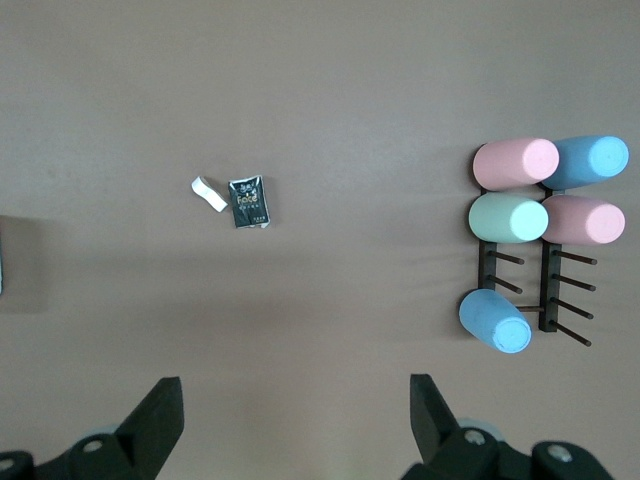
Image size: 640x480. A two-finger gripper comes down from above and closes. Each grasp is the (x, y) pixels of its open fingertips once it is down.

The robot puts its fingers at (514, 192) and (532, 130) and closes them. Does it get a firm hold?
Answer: Yes

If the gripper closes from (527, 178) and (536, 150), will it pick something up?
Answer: No

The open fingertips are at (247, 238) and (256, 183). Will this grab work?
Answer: No

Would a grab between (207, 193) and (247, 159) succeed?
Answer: No

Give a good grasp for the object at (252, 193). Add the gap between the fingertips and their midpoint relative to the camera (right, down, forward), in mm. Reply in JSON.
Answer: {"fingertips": [[228, 206], [273, 199]], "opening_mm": 73, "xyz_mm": [-113, -62, 611]}

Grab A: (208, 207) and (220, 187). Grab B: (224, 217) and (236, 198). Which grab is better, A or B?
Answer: A

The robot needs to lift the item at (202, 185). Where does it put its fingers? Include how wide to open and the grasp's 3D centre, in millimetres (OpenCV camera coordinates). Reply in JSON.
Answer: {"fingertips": [[202, 204], [220, 185]], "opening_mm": 42, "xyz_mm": [-176, -74, 611]}

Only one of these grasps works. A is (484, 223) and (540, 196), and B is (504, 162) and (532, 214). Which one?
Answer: A

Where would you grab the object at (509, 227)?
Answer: [[507, 249], [515, 189]]

